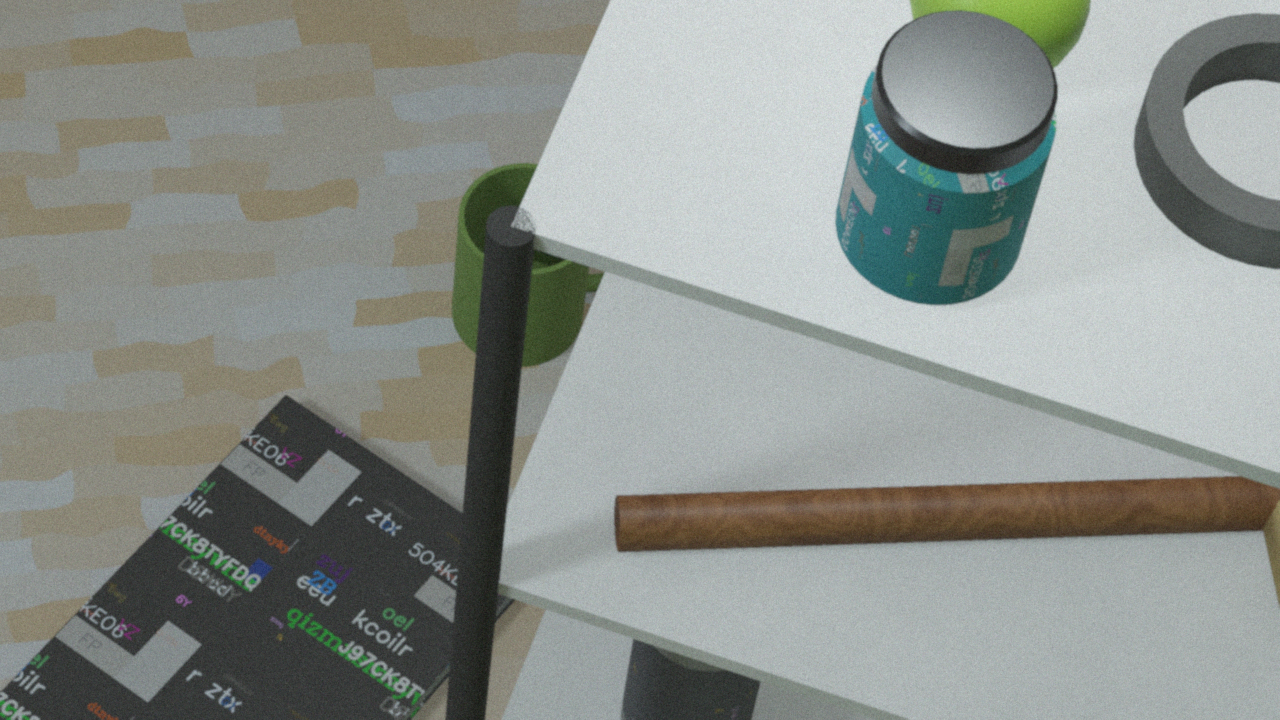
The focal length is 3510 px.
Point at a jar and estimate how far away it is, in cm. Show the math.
Pixel: (947, 157)
Edges: (912, 301), (983, 14)
Span in pixels = √((983 − 912)² + (301 − 14)²) = 296 px
Actual span ≈ 11.1 cm
Depth = focal length × actual span ÷ span in pixels = 3510 × 11.1 ÷ 296 = 131.6 cm
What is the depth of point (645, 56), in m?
1.35
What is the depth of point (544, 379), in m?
1.91
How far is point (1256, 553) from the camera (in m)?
1.56
